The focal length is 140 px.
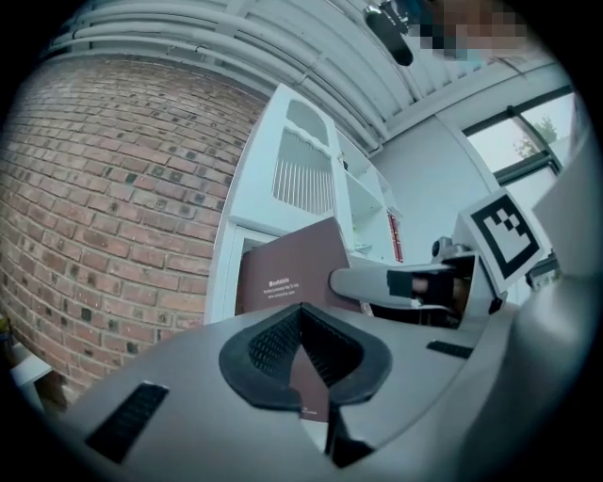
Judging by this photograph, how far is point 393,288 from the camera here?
91mm

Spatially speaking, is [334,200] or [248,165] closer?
[248,165]

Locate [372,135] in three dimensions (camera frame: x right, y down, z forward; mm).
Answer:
(798, -1115, 1252)

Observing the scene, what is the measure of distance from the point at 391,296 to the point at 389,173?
1.608 metres

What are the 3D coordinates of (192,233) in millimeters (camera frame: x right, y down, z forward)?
(-352, -10, 405)

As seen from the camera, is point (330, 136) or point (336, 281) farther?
point (330, 136)

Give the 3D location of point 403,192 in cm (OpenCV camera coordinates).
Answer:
(95.8, -41.1, 110.4)

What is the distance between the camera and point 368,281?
0.345 ft

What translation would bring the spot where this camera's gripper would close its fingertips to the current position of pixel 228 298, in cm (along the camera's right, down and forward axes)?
(-10.4, 3.1, 6.2)

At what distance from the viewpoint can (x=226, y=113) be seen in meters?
0.586

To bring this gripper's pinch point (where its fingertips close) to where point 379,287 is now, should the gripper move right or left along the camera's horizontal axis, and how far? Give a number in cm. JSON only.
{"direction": "right", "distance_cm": 5.4}

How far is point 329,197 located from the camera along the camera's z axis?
360 millimetres

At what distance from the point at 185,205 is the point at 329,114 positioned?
1.341 meters

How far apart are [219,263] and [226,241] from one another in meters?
0.033

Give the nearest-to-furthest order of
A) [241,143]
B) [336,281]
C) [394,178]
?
[336,281]
[241,143]
[394,178]

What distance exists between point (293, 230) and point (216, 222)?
1.169 ft

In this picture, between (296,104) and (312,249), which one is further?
(296,104)

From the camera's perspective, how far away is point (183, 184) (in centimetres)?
41.2

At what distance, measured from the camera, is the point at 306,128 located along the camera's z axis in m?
0.396

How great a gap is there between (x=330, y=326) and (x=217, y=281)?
0.159m

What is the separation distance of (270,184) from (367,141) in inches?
59.71

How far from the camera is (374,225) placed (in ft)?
2.308

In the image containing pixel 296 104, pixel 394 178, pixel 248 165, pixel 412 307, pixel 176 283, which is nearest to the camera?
pixel 412 307

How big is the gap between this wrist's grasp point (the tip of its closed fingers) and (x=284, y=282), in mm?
56

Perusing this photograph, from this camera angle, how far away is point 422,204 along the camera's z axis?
95.2 cm

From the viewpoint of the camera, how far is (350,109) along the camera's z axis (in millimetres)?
1138

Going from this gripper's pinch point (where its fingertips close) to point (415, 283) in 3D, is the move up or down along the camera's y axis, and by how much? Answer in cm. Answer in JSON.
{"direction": "up", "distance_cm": 1.9}
